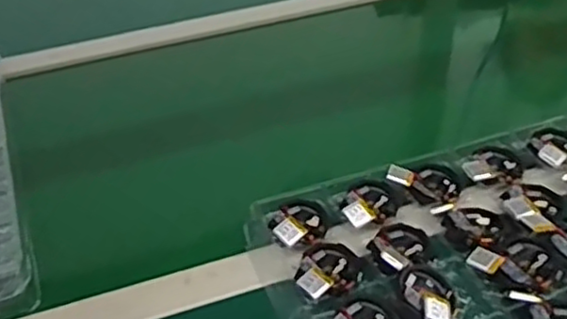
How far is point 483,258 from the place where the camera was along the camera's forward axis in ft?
1.874

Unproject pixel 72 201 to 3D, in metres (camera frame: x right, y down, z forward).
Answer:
(-0.230, 0.045, 0.703)

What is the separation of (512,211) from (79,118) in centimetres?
45.6

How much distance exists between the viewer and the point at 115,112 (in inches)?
29.31

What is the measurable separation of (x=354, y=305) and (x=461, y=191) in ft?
0.585

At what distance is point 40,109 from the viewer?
2.397ft

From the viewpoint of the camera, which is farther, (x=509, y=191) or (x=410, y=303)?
(x=509, y=191)

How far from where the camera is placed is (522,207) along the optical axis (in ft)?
2.021

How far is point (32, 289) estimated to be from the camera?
55.7 cm

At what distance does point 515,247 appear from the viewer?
58.4 centimetres

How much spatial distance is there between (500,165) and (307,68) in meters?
0.304

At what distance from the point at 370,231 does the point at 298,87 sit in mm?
300

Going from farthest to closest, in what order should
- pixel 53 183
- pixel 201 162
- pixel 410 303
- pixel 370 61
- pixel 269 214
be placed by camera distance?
pixel 370 61 → pixel 201 162 → pixel 53 183 → pixel 269 214 → pixel 410 303

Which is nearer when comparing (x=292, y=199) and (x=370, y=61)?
(x=292, y=199)

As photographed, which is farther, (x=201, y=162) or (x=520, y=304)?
(x=201, y=162)

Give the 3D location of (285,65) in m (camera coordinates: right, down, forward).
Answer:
(0.002, -0.127, 0.872)

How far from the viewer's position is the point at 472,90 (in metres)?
1.139

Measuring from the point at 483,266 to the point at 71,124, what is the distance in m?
0.444

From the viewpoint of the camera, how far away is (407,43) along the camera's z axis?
1016 mm

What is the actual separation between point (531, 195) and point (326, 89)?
0.315 m

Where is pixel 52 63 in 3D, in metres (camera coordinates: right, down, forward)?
(-0.301, -0.125, 0.823)

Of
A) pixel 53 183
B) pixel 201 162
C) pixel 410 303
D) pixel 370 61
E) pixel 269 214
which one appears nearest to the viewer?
pixel 410 303

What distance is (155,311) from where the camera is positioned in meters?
0.549
